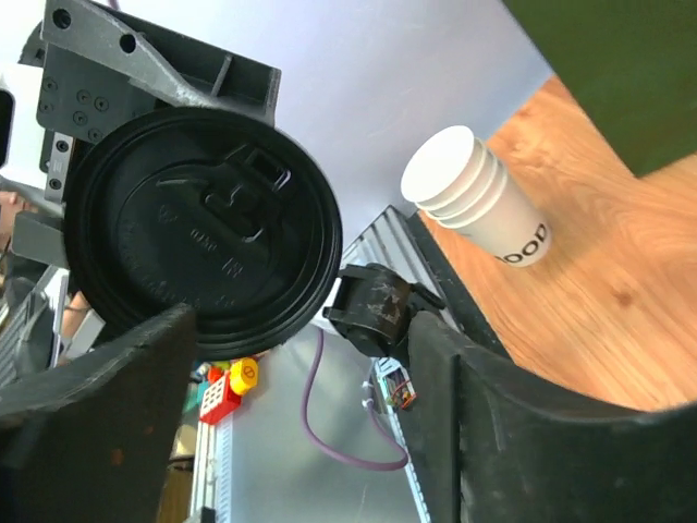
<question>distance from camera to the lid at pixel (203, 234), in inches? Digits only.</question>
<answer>6.4</answer>
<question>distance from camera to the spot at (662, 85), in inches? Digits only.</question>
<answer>15.7</answer>
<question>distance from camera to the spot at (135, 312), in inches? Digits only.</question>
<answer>6.4</answer>
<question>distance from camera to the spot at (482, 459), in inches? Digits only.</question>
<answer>3.3</answer>
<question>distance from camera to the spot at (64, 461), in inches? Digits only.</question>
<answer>2.9</answer>
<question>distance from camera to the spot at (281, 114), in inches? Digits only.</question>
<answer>27.5</answer>
